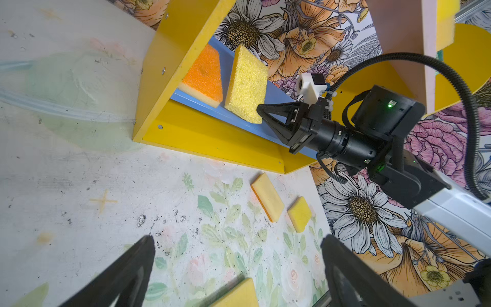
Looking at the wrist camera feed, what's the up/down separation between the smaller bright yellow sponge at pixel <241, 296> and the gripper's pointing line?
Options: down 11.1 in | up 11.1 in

down 11.1 in

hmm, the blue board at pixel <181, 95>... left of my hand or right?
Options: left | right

left

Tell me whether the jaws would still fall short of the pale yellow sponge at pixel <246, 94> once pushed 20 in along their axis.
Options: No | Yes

No

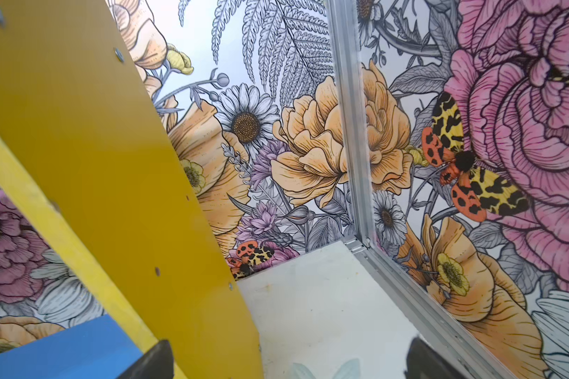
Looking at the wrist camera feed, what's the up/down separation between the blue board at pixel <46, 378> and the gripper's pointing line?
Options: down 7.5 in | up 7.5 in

down 7.5 in

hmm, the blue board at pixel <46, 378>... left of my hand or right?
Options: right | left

left

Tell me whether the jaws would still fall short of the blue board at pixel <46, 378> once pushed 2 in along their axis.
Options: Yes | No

Yes

